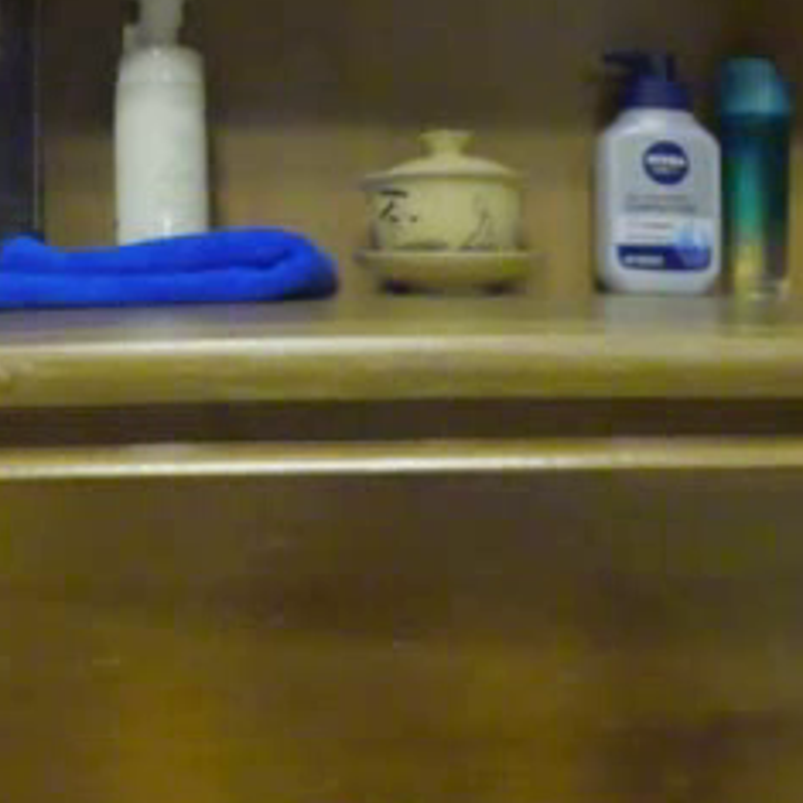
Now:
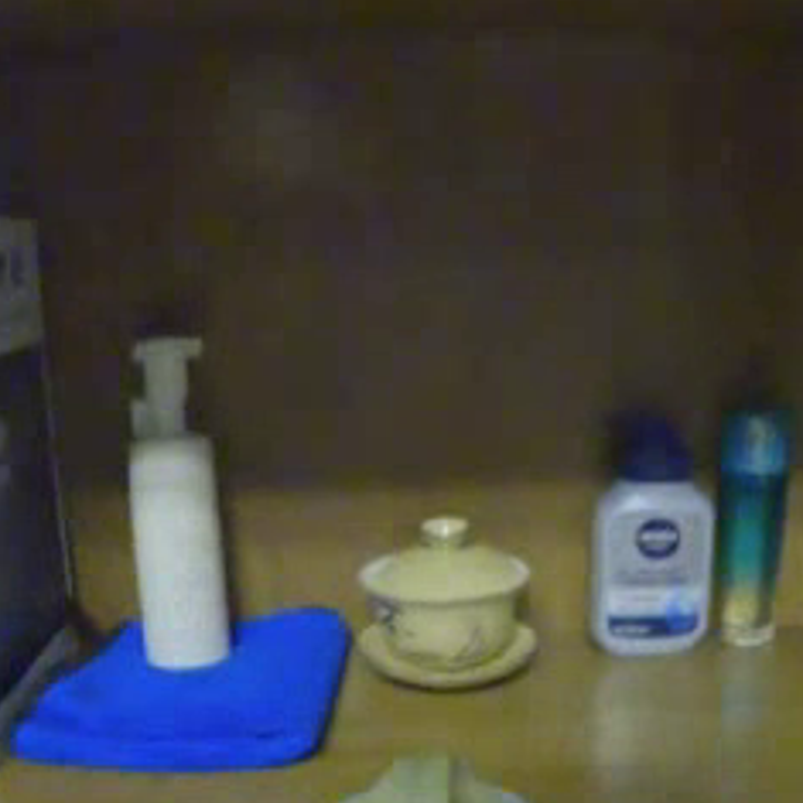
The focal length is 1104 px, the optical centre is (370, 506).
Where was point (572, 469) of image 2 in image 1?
[572, 119]
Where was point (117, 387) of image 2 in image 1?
[110, 20]
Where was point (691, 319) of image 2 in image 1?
out of view
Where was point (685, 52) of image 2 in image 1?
out of view
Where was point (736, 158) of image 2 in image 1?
out of view
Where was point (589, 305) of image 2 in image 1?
out of view
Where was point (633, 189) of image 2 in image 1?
out of view
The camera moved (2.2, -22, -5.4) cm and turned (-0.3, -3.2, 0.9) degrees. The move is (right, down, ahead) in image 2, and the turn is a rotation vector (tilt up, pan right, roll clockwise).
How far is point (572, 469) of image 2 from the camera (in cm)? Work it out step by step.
Match in image 1: (572, 119)
Lens distortion: too large to triangulate
Depth ~ 59.4 cm
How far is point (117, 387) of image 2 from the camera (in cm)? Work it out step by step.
Match in image 1: (110, 20)
Lens distortion: too large to triangulate
Depth ~ 58.9 cm
